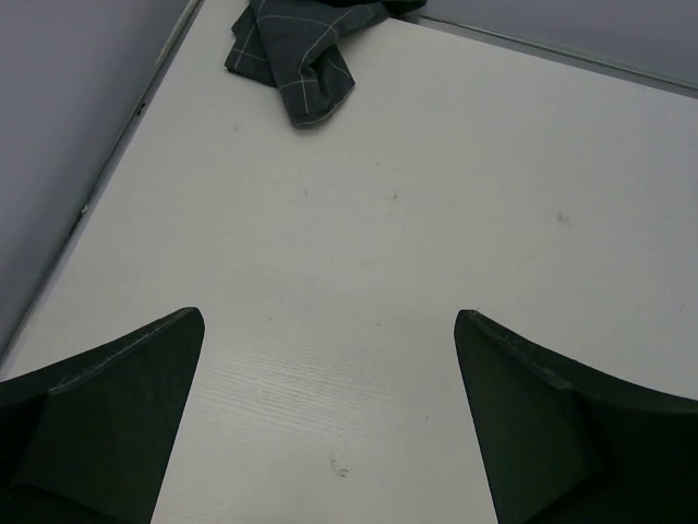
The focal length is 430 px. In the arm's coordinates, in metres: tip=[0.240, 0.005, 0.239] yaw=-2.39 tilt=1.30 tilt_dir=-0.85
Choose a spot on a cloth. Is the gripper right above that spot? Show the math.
Cloth: at (285, 49)
Going straight down, the gripper lands at: (303, 398)
Error right in the image ≈ -0.039 m
Error up in the image ≈ 0.366 m
Image right, in the arm's axes = (cos(yaw), sin(yaw)) = (cos(-2.39), sin(-2.39)) = (-0.731, -0.683)
Image up, in the arm's axes = (-sin(yaw), cos(yaw)) = (0.683, -0.731)
Move = error right × image right + error up × image up = -0.039 × (-0.731, -0.683) + 0.366 × (0.683, -0.731) = (0.278, -0.241) m
Goal = tip + move = (0.240, 0.005) + (0.278, -0.241) = (0.518, -0.236) m
Distance to move = √(0.278² + (-0.241)²) = 0.368 m
Lined up (within 0.02 m)? 0.368 ≥ 0.02, so no
